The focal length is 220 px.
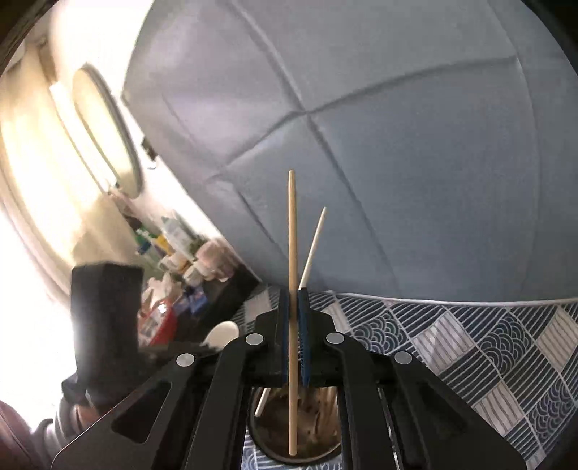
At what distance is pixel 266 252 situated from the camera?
466 millimetres

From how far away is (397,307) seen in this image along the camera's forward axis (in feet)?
1.087

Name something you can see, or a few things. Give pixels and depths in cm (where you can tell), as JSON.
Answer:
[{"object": "pale chopstick", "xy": [313, 246]}, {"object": "holder", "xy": [318, 456]}, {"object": "cluttered shelf", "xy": [173, 268], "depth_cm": 76.7}, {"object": "tan chopstick", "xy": [292, 231]}]

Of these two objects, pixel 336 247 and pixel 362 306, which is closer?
pixel 336 247

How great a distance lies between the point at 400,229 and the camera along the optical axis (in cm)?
23.5

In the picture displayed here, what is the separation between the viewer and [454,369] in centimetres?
19.7

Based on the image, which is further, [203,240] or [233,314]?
[203,240]

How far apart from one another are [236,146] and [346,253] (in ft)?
0.723

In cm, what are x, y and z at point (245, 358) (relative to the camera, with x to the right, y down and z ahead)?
(-1.4, 3.9, 6.6)

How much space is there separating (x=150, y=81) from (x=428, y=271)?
54.0cm

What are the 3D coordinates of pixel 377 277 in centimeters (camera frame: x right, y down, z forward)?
(14.0, 5.7, 32.6)

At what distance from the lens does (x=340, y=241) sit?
31.2cm

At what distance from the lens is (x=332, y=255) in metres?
0.347

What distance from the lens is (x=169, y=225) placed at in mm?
617

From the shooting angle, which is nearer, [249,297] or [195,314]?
[195,314]

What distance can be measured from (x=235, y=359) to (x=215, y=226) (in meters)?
0.491

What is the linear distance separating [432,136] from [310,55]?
126 mm

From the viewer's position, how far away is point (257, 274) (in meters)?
0.596
